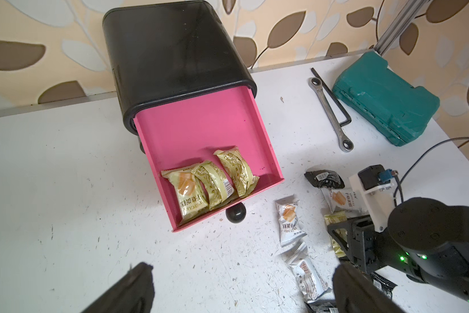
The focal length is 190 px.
If a push sent the black packet @ (324, 178) sliding away from the frontmost yellow-green packet @ (237, 168), which direction would it head from the camera's viewpoint, left or right? Answer: right
If a gripper meant to grasp the rightmost of the frontmost yellow-green packet @ (237, 168) or the black packet @ (324, 178) in the image slipped onto the other one, which did it end up grasping? Answer: the frontmost yellow-green packet
Suppose the wrist-camera picture is spun 180 degrees. Of the frontmost yellow-green packet @ (237, 168) or the white packet @ (312, 285), which ends up closer to the image's top? Answer: the white packet
